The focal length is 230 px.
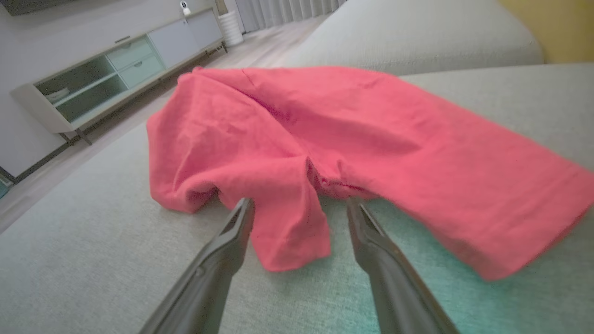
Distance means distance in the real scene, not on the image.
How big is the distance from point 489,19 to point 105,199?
28.72 inches

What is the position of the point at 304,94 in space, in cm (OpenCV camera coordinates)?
(0.5, -6.7, 16.8)

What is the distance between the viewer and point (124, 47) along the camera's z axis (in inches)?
71.03

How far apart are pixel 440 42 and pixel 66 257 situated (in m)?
0.63

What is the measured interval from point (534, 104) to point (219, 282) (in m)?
0.26

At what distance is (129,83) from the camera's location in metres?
1.87

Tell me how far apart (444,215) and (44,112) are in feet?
7.67

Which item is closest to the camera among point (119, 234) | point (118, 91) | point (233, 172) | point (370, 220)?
point (370, 220)

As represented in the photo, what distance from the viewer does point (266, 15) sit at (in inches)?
132.82

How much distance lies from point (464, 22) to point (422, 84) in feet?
1.10

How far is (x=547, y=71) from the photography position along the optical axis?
0.22 metres

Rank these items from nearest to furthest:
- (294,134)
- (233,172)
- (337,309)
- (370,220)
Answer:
1. (370,220)
2. (337,309)
3. (233,172)
4. (294,134)

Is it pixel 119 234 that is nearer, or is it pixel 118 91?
pixel 119 234

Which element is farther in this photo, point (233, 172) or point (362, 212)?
point (233, 172)

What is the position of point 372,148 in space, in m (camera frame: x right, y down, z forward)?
(0.049, -0.024, 0.149)

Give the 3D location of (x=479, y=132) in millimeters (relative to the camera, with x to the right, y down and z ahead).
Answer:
(106, -31, 130)

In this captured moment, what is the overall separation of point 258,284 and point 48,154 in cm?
241.9

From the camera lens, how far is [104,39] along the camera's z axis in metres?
1.91

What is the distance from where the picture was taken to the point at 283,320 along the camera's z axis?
4.68 inches

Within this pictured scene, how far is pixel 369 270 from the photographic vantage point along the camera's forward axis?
0.263 ft

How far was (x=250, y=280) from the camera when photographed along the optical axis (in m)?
0.14

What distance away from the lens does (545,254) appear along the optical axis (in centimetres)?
10.3

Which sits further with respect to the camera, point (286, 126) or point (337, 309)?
point (286, 126)
